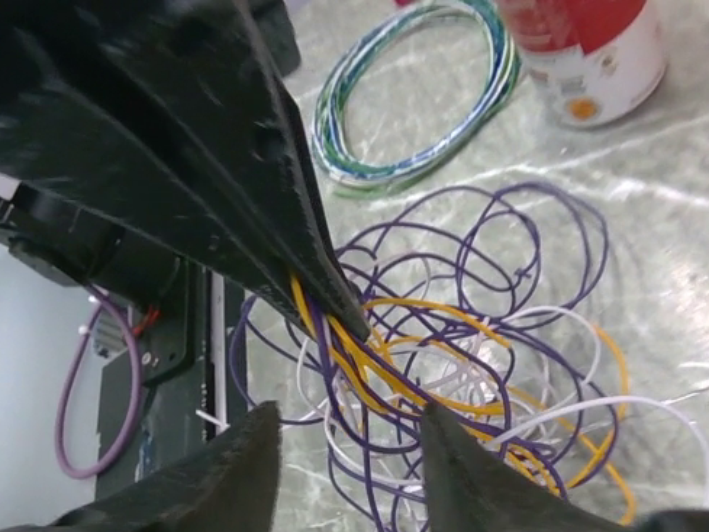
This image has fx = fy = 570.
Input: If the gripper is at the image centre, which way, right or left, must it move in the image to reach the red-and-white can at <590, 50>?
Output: right
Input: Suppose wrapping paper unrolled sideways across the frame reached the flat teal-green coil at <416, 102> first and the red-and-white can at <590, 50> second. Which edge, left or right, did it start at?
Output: left
